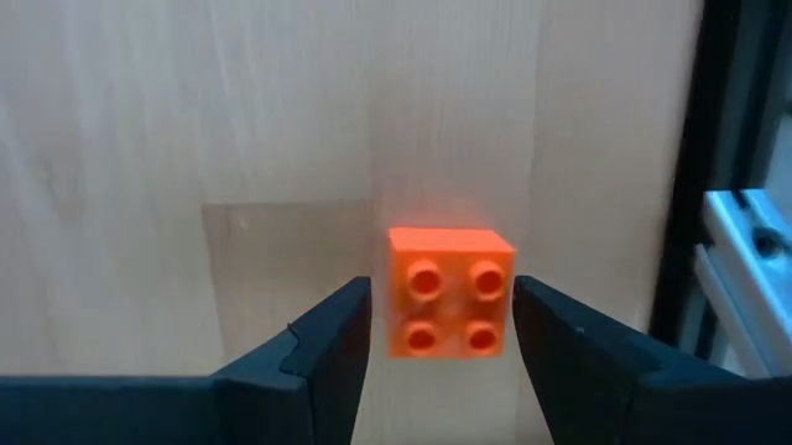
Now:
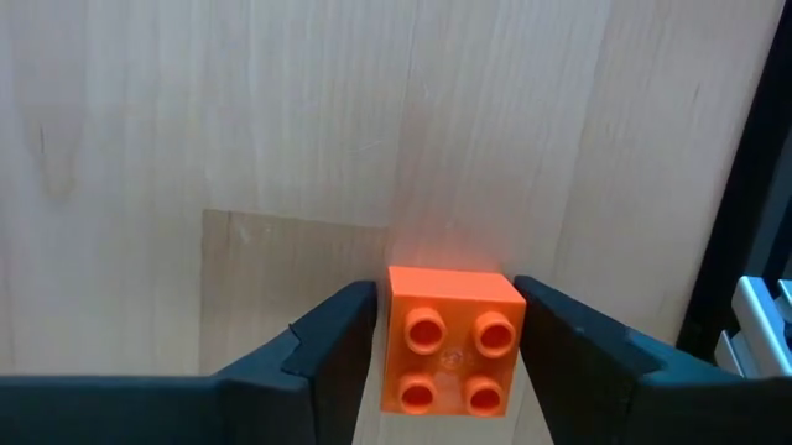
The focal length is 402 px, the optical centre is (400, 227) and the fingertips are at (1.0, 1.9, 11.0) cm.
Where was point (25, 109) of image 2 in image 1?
[25, 141]
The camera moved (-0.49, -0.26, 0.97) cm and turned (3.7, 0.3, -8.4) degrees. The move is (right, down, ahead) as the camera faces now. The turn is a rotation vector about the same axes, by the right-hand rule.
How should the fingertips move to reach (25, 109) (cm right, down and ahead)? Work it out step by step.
In image 1: (25, 141)
Lens distortion: small
Without the rotation = (25, 141) rotated by (-3.7, -0.3, 8.4) degrees = (42, 114)
Parallax in x = 42 - 25 = 17 px
Pixels from centre = 42 - 400 = -358 px
Depth = (focal length × move right - pixels from centre × move ahead) / parallax = (402 × (-0.49) - (-358) × 0.97) / 17 = (-196.98 - (-347.26)) / 17 = 150.28 / 17 = 8.8 cm
Right of the camera = (x - centre x) × depth / focal length = (25 - 400) × 8.8 / 402 = -8.2 cm
Down from the camera = (y - centre y) × depth / focal length = (109 - 227) × 8.8 / 402 = -2.6 cm
From the fingertips = (right, down, depth) - fingertips = (-8.2, -2.6, 8.8) - (1.0, 1.9, 11.0) = (-9.2, -4.5, -2.2) cm
Would closing now pinch that exact spot? no
